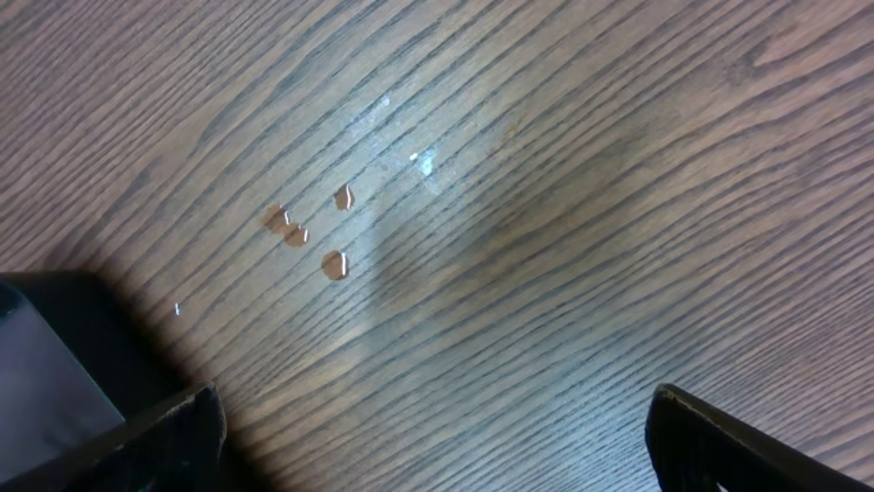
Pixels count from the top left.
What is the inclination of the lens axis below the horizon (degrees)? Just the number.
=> 80
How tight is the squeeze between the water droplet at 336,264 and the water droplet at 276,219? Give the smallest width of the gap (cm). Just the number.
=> 2.3
